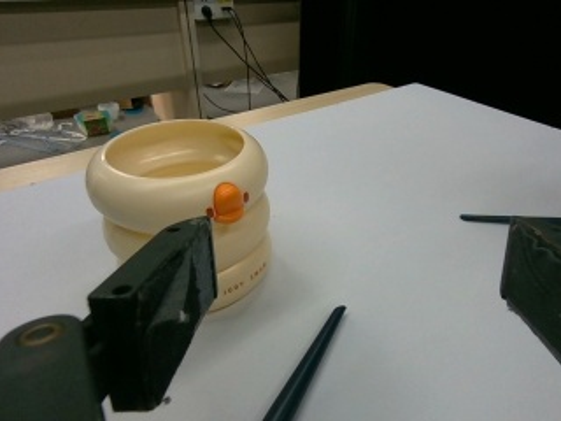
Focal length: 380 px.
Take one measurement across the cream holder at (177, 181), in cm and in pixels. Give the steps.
True span ≈ 9.2 cm
Opposite edges: (103, 218), (268, 211)
Apparent span = √((268 - 103)² + (218 - 211)²) = 165 px
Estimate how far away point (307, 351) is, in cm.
22.2
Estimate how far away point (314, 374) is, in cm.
21.4
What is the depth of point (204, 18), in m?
1.52
